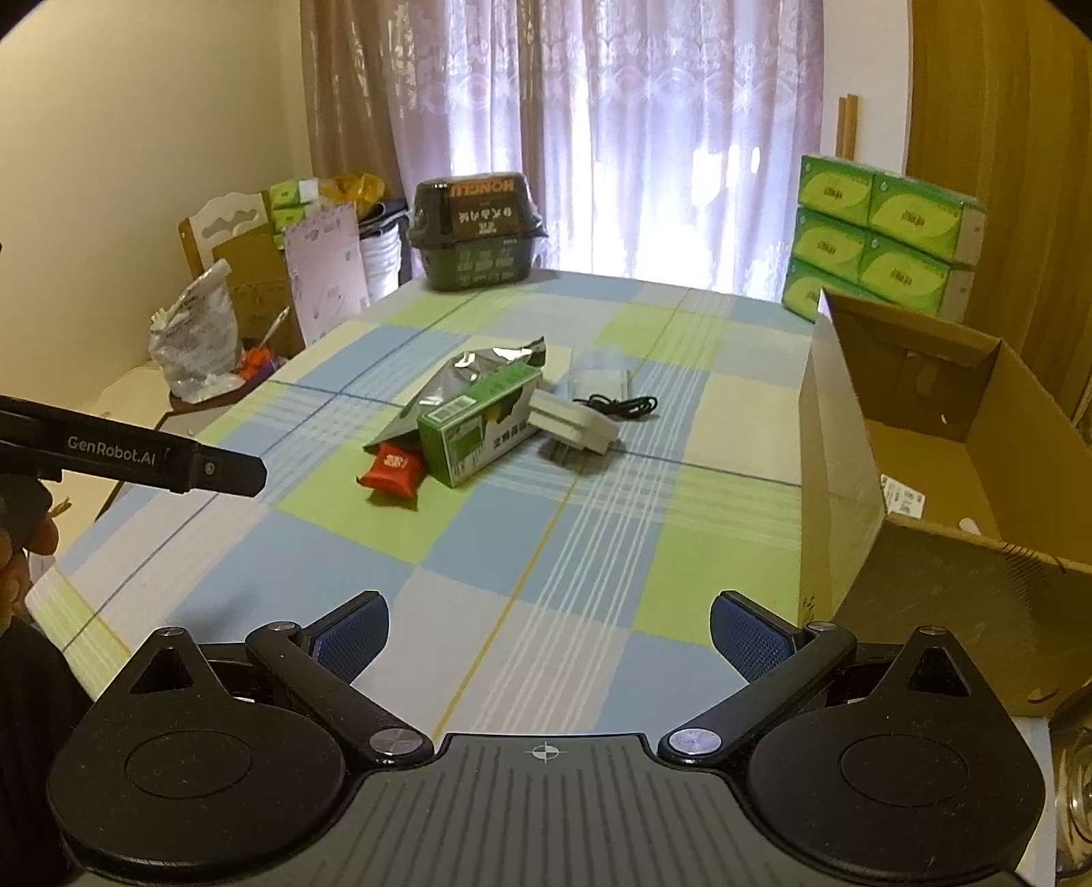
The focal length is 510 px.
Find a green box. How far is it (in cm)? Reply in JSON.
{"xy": [471, 429], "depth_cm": 38.9}
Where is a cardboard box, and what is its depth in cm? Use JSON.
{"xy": [930, 404], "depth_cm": 41.3}
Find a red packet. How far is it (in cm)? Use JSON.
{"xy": [396, 472], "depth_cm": 38.2}
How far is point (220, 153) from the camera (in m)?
1.346
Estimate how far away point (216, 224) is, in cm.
119.3
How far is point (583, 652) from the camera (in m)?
0.278
